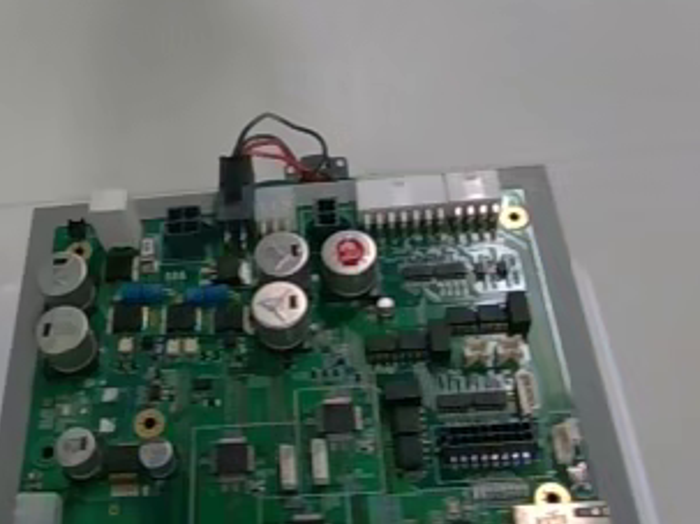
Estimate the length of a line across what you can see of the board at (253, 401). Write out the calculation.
Actual span ≈ 16.9 cm
Endpoints: (30, 407), (568, 394)
Span in the image = √((568 - 30)² + (407 - 394)²) = 538 px
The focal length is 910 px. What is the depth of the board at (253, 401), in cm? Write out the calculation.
Distance from the camera = focal length × actual span / span in the image = 910 × 16.9 / 538 = 28.6 cm
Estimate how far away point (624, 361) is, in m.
0.424
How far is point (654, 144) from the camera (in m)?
0.511
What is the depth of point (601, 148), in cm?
51.1
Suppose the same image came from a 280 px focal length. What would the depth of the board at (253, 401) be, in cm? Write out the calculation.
Distance from the camera = focal length × actual span / span in the image = 280 × 16.9 / 538 = 8.8 cm
